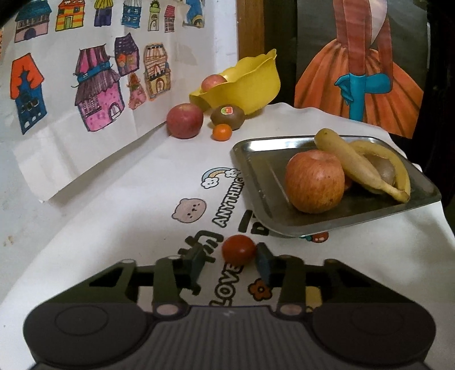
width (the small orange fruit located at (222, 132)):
3.4 cm
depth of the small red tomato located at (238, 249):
15.1 cm
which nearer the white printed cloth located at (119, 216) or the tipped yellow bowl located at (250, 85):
the white printed cloth
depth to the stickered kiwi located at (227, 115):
36.9 cm
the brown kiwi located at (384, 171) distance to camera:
20.0 cm
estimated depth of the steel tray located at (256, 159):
30.2 cm
